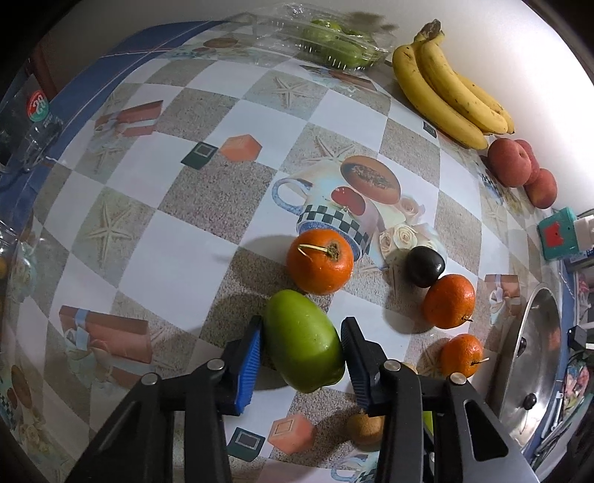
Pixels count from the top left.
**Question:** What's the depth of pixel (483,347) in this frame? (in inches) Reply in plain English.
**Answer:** Measured from the camera, pixel (483,347) is 6.1 inches away.

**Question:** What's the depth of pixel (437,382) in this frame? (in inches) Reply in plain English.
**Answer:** Measured from the camera, pixel (437,382) is 2.5 inches away.

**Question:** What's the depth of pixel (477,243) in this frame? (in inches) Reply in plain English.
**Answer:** Measured from the camera, pixel (477,243) is 6.9 inches away.

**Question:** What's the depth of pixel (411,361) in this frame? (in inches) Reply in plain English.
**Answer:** Measured from the camera, pixel (411,361) is 5.5 inches away.

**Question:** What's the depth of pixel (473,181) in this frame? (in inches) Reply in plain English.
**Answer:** Measured from the camera, pixel (473,181) is 7.7 inches away.

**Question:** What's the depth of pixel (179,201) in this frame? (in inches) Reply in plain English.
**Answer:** Measured from the camera, pixel (179,201) is 5.4 inches away.

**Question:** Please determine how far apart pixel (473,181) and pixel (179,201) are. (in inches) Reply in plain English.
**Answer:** In the real scene, pixel (473,181) and pixel (179,201) are separated by 11.5 inches, point to point.

